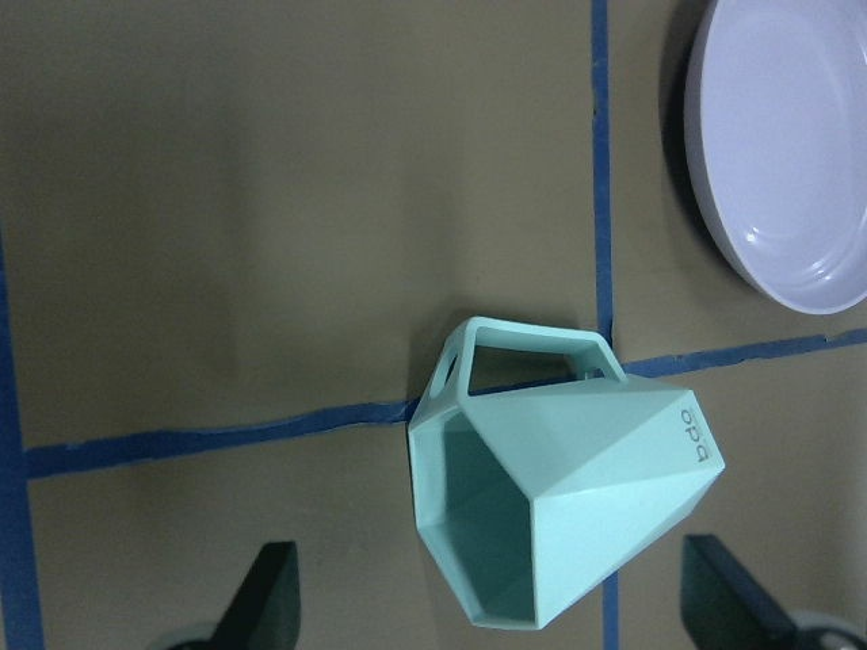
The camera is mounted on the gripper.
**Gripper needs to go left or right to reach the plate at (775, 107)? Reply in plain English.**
To reach the plate at (775, 107), the hand has to go right.

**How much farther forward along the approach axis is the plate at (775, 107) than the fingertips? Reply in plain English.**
To be level with the plate at (775, 107), the gripper must still advance 20.0 centimeters.

